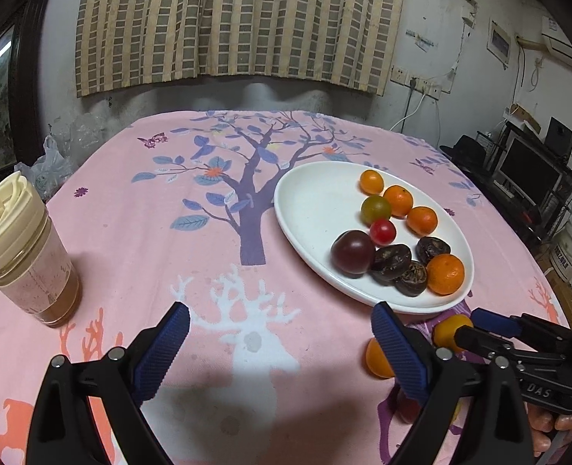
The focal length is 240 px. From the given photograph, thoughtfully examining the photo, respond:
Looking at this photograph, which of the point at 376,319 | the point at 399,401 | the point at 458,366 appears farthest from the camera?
the point at 399,401

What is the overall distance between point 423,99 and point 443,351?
1364mm

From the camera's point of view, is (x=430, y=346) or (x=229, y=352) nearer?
(x=430, y=346)

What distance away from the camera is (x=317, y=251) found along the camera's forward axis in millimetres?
231

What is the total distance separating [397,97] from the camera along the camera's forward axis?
965mm

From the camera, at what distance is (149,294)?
17.3 cm

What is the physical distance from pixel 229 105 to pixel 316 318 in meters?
1.02

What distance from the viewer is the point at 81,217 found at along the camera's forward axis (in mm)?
219

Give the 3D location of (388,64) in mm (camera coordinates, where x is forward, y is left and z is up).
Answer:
(742, -437, 717)

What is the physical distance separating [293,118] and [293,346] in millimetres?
548

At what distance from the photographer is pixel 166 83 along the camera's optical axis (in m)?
0.80

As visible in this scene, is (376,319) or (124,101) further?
(124,101)

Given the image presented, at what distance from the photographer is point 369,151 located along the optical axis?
49.0 cm

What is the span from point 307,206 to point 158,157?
27.2 cm

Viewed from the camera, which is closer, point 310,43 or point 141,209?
point 141,209

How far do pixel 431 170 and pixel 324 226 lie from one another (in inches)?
16.72

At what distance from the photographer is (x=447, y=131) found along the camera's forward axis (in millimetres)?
1076

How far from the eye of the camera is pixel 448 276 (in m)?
0.19

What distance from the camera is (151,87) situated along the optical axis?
31.15 inches

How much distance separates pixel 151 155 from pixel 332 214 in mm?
320

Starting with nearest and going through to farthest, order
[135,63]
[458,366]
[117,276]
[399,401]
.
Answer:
[458,366] < [399,401] < [117,276] < [135,63]

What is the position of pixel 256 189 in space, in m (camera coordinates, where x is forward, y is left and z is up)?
(0.306, 0.039, 0.057)

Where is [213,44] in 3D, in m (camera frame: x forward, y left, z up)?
(0.616, 0.252, 0.680)
